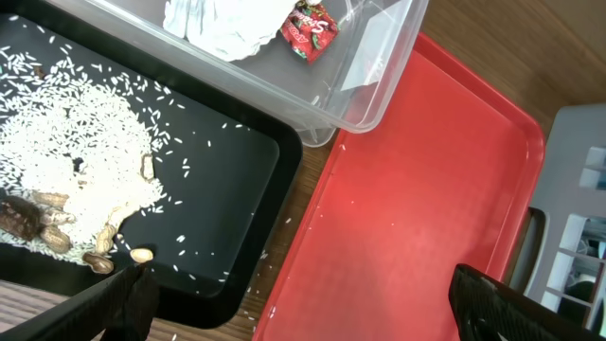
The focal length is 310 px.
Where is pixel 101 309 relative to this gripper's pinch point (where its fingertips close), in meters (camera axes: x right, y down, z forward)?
(-0.046, -0.002, -0.024)

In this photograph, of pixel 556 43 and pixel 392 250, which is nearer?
pixel 392 250

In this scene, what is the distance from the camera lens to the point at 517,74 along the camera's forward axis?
1.395 feet

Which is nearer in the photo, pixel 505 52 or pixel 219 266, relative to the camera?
pixel 219 266

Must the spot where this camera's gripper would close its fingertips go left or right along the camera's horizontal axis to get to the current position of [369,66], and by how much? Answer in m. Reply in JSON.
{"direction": "right", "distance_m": 0.058}

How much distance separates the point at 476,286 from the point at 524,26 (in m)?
0.49

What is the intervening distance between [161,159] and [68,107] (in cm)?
8.0

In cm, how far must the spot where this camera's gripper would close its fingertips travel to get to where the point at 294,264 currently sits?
23.1

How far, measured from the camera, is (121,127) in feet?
0.85

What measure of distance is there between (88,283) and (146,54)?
0.19 meters

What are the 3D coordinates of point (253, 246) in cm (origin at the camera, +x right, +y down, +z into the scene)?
(-4.8, 7.0, 28.9)

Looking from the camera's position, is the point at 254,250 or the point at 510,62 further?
the point at 510,62

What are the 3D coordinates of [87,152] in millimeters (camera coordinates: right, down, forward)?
(-178, -16, 250)

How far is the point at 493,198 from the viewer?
0.41m

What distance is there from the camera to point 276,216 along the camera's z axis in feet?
0.92

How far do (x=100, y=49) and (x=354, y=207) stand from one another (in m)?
0.28

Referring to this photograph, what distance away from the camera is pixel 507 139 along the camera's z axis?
0.42m

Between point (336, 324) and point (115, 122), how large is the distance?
0.30m

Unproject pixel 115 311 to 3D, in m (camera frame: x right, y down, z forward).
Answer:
(-0.047, 0.035, 0.076)

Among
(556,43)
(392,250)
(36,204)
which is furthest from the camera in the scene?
(556,43)

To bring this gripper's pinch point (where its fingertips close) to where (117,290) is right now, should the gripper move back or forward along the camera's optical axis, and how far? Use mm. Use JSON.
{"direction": "back", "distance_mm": 19}

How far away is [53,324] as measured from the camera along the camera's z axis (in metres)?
0.06

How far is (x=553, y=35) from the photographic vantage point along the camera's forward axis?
1.472 feet

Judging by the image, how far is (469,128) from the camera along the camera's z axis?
1.287ft

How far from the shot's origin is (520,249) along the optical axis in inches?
17.16

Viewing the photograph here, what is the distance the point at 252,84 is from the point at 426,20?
0.28 meters

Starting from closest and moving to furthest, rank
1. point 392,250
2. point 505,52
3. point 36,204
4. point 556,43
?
1. point 36,204
2. point 392,250
3. point 505,52
4. point 556,43
